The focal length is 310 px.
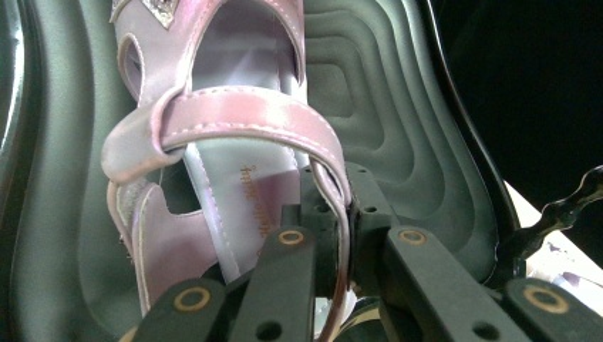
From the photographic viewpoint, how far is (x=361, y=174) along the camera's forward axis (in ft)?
0.354

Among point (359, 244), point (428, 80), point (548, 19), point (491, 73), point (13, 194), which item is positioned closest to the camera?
point (359, 244)

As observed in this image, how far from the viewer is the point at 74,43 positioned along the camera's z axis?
5.60 inches

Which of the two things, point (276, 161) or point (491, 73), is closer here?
point (276, 161)

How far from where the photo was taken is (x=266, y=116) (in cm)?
6.8

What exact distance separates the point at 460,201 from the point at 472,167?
32 mm

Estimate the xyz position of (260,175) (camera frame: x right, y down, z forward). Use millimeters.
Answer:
(-17, 2, 128)

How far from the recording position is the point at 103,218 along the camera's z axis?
0.125m

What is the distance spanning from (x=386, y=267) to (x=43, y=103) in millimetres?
148

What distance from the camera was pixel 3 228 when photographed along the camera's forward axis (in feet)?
0.351

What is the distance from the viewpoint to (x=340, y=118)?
7.83 inches

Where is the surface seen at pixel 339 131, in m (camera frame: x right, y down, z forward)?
(0.024, -0.025, 0.195)

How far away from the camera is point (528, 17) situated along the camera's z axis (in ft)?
3.213

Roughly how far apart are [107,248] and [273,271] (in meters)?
0.095

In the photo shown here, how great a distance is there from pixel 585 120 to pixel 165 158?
1.159m

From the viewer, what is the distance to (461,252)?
0.193 metres

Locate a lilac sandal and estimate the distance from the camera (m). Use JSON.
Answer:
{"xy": [229, 120], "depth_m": 0.066}

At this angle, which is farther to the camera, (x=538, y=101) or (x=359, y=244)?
(x=538, y=101)
